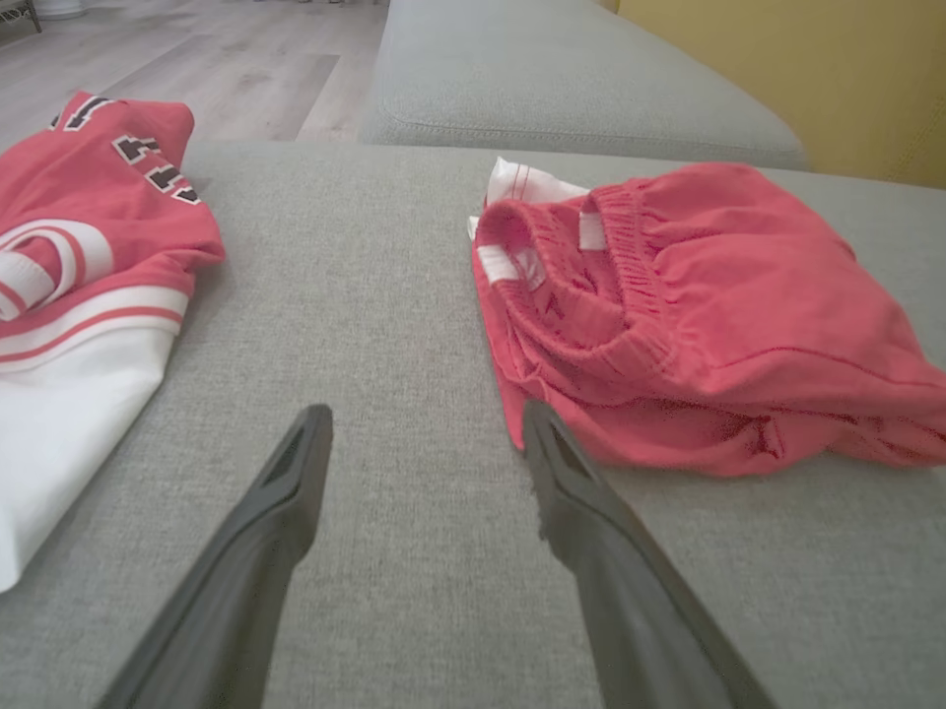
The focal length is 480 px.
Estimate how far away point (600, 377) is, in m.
0.16
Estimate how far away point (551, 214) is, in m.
0.20
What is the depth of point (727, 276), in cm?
17.3
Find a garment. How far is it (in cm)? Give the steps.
Location: (689, 316)
Opposite edges: (483, 315), (909, 323)
Size in pixels = √((909 - 483)² + (323 - 315)²) = 426 px
Physical size ≈ 15.2 cm
Distance from the camera = focal length · physical size / size in pixels = 480 · 15.2 / 426 = 17.1 cm
